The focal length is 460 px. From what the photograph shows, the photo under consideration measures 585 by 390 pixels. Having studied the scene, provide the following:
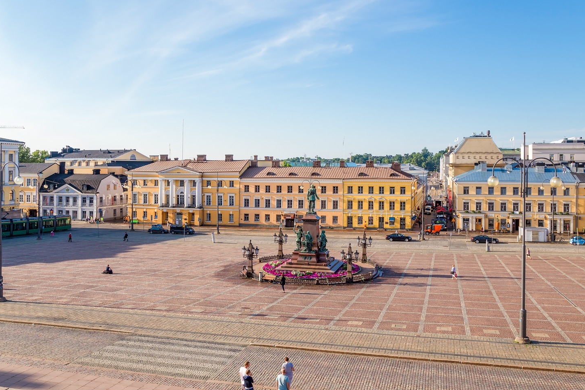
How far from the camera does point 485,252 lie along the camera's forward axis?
54.2m

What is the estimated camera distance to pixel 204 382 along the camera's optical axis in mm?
18207

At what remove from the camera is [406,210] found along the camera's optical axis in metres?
76.0

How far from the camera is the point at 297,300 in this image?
32.2 m

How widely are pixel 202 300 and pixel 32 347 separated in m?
11.7

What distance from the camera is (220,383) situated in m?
18.1

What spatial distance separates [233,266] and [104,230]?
42.2m

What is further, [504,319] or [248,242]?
[248,242]

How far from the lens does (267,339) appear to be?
23.5 m

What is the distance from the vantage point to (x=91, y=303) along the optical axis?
101 ft

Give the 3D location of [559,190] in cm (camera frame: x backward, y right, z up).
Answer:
(-7143, 4184, 62)

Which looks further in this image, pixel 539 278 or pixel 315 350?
pixel 539 278

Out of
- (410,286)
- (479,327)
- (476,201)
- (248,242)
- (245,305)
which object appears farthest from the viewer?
(476,201)

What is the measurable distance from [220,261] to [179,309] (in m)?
18.0

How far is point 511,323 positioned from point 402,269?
17.6 m

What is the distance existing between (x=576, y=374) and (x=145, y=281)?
101 ft

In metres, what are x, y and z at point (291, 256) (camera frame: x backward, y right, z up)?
(-48.47, -0.14, -6.45)

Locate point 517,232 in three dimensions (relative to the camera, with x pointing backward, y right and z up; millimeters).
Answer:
(-72987, 35990, -5991)

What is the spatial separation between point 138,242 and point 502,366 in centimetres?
5394

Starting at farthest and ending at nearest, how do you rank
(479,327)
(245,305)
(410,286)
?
(410,286)
(245,305)
(479,327)

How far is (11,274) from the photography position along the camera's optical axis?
4059cm

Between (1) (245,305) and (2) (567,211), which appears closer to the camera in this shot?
(1) (245,305)

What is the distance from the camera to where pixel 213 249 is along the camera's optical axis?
56972 millimetres
